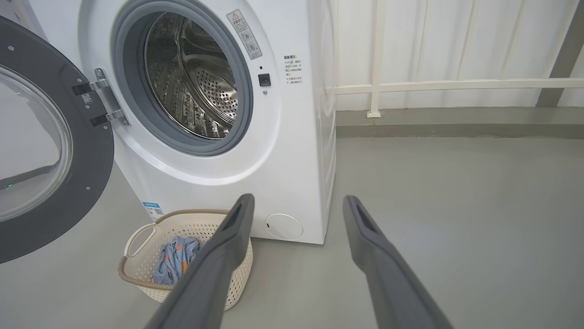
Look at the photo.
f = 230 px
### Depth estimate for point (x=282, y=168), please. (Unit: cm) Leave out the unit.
49.9

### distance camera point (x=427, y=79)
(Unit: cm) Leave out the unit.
109.9

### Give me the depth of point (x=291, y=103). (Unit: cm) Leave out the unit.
41.5

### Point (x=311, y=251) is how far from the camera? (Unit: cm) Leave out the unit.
62.1

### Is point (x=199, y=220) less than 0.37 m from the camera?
No.

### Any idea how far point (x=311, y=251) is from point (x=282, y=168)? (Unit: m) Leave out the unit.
0.271

